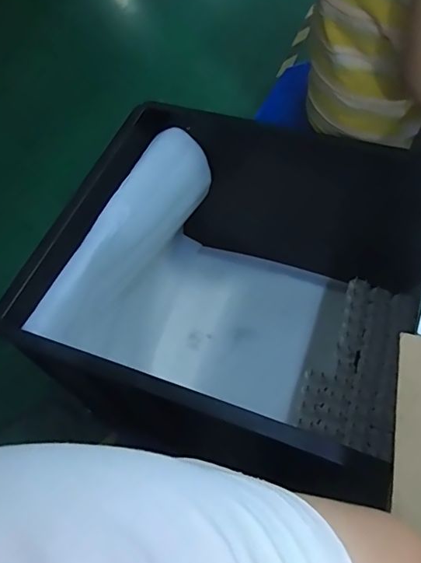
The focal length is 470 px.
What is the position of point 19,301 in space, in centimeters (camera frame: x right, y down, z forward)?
(-22.4, 2.1, 55.7)

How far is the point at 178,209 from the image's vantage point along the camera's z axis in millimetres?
719

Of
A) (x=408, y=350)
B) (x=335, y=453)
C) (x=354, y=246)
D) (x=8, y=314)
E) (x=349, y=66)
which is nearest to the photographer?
(x=408, y=350)

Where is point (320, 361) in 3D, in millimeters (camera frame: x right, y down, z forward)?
(185, 133, 800)

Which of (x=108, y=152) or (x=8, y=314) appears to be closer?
(x=8, y=314)

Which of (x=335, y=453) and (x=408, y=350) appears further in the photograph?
(x=335, y=453)

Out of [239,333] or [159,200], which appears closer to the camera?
[159,200]

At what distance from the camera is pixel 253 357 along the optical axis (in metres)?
0.86

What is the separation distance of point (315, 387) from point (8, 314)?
475mm

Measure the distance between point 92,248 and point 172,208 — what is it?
15.6 cm

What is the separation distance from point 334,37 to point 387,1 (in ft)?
0.29

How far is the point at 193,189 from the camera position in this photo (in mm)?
738

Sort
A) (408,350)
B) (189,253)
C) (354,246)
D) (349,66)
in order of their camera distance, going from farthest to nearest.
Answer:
(189,253) → (354,246) → (349,66) → (408,350)

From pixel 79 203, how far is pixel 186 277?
0.35 metres

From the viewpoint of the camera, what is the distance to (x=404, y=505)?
32.5 cm

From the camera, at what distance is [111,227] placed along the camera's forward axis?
613mm

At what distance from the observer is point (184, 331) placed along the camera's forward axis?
882 mm

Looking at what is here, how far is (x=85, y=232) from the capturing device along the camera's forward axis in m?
0.61

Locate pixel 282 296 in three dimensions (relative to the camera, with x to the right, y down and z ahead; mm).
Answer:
(139, 27, 910)

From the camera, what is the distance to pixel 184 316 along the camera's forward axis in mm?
896

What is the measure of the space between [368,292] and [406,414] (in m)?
0.50

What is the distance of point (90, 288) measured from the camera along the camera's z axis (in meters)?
0.63

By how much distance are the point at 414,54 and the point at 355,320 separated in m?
0.45
